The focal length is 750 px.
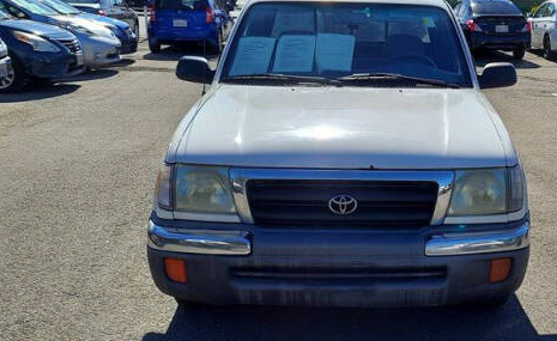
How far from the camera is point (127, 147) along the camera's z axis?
838 centimetres

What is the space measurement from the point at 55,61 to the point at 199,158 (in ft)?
31.8

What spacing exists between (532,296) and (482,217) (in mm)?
1198

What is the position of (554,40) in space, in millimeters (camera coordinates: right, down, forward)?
(6812, -3238, 18198)

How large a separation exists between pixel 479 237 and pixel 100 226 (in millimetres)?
3224

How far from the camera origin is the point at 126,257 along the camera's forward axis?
499 cm

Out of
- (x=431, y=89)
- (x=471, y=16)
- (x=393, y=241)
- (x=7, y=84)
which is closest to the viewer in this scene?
(x=393, y=241)

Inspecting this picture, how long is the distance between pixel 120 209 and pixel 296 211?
300 centimetres

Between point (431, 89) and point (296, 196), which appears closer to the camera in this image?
point (296, 196)

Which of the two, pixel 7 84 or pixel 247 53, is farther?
pixel 7 84

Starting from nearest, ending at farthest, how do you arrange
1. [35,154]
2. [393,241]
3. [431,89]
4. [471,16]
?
[393,241]
[431,89]
[35,154]
[471,16]

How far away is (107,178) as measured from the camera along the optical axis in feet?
23.1

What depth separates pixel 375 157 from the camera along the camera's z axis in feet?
10.9

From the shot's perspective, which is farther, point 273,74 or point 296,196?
point 273,74

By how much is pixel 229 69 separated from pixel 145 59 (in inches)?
558

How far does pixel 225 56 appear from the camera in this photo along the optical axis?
4809 millimetres

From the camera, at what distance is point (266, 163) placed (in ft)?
11.0

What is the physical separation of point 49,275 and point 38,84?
944cm

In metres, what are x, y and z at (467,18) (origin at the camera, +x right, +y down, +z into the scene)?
(4.71, -3.80, 18.51)

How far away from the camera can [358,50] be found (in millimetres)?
4729

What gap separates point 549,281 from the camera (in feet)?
14.7

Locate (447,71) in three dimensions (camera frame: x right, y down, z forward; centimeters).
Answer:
(106, -62, 465)

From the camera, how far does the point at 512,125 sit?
32.8 ft
